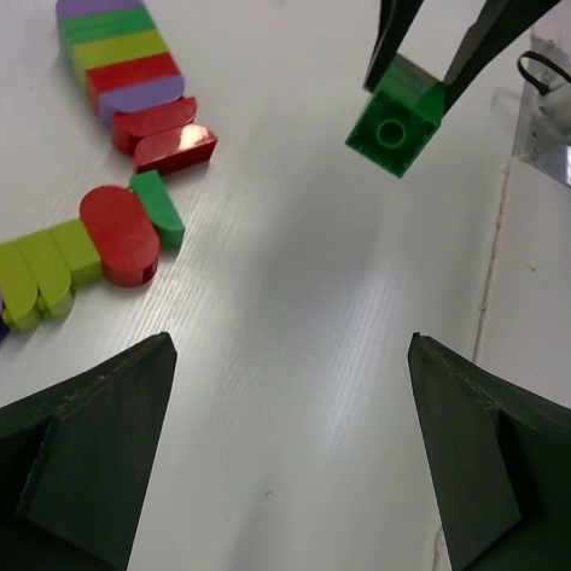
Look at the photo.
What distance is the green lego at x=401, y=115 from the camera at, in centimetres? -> Around 20.6 cm.
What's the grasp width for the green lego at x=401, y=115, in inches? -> I'd say 1.2 in.
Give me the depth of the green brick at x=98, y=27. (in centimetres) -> Close to 33.1 cm.
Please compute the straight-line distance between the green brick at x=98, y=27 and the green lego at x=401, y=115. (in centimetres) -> Just about 25.2 cm.
